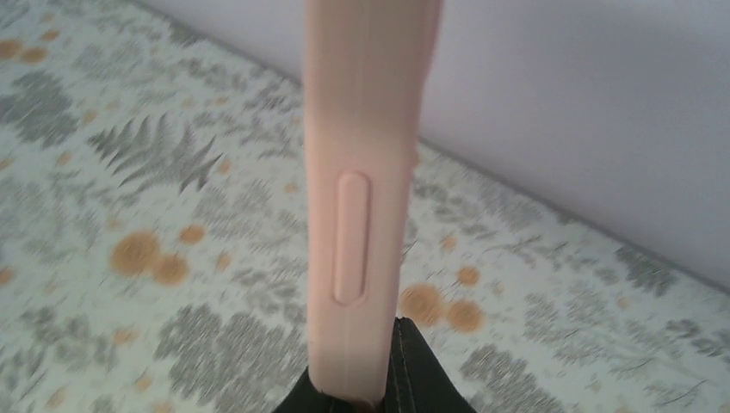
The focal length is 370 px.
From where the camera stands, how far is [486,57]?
292mm

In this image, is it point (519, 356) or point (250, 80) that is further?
point (250, 80)

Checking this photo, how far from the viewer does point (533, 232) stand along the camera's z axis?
14.68 inches

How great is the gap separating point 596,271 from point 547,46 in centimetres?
22.2

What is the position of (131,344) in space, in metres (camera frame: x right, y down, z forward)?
(-0.206, 0.118, 0.321)

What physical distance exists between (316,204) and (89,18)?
25.27 inches

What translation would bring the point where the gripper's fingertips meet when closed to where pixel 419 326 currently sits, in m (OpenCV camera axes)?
(0.046, 0.071, 0.237)

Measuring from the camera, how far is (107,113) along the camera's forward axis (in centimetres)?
43.1

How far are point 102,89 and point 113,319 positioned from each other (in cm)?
28.8

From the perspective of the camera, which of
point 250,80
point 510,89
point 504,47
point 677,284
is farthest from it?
point 250,80

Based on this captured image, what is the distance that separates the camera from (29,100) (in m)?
0.44

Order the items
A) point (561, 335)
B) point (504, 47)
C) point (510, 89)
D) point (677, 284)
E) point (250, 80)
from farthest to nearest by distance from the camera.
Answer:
1. point (250, 80)
2. point (677, 284)
3. point (561, 335)
4. point (510, 89)
5. point (504, 47)

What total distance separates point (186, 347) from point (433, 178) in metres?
0.29

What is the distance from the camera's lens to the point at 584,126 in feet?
0.96

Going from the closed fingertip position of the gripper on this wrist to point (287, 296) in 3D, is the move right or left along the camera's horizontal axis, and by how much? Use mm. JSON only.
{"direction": "left", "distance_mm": 76}

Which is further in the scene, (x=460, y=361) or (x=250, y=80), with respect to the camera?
(x=250, y=80)

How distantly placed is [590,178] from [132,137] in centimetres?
48.1

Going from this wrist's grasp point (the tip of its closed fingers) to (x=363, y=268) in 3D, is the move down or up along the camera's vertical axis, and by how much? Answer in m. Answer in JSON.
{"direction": "up", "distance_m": 0.026}

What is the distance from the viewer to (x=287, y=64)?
0.45m

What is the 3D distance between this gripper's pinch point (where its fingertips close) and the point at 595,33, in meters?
0.25

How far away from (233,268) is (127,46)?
35.2 centimetres

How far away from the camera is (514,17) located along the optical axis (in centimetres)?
25.5

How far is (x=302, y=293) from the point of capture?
34.3cm

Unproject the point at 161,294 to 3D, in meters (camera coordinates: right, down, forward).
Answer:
(-0.190, 0.079, 0.340)

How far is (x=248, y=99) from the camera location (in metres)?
0.44

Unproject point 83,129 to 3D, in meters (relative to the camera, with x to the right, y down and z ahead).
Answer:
(-0.325, -0.092, 0.420)

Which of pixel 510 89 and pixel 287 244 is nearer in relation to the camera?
pixel 510 89
